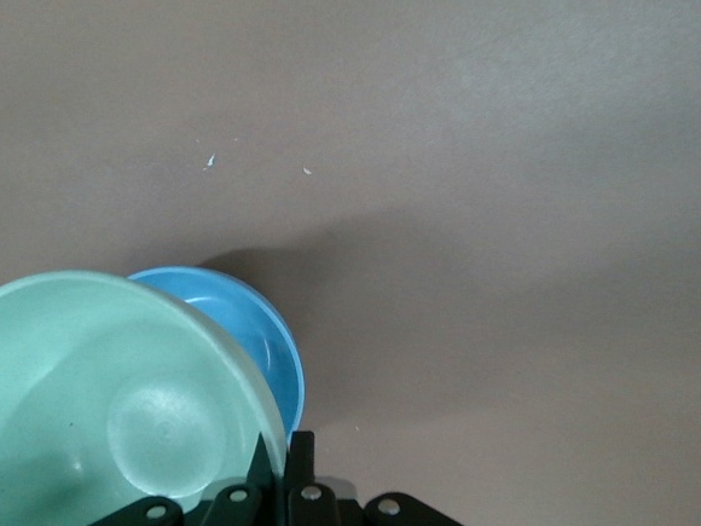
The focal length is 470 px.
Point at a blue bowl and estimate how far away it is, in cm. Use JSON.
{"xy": [232, 302], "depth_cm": 26.5}
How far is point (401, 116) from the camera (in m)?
0.259
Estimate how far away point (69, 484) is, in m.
0.176
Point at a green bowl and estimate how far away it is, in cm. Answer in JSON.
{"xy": [87, 393], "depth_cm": 17.9}
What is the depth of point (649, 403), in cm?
27.9
